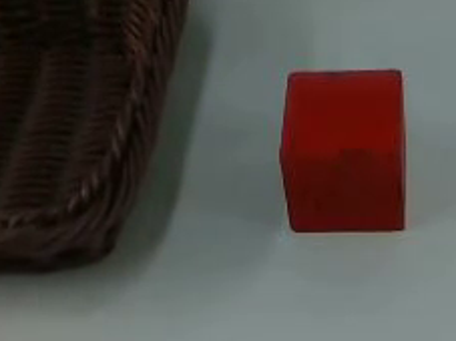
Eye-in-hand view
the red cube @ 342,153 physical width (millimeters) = 49
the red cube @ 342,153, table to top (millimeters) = 50
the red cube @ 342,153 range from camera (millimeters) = 482
